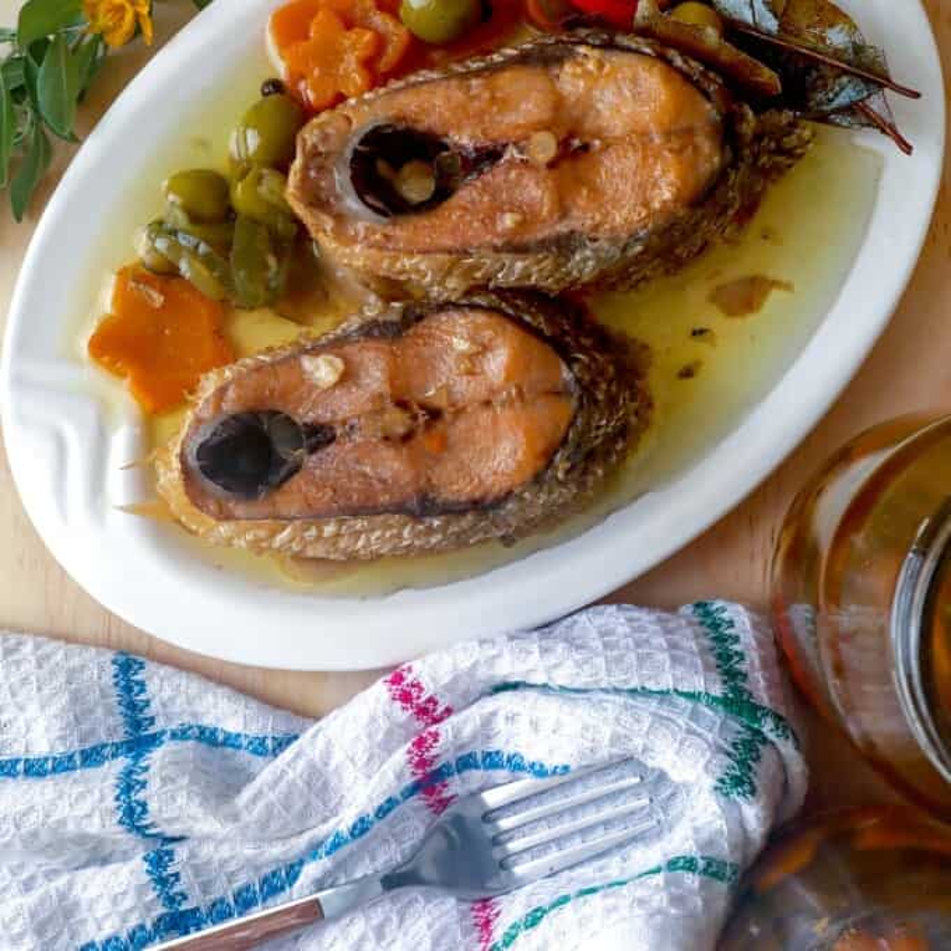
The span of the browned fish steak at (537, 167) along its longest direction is 5.3 inches.
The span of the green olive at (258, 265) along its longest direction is 1.0 inches.
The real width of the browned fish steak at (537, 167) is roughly 2.5 inches.
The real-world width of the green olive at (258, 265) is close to 0.6 inches.
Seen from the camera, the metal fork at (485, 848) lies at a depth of 19.0 inches.
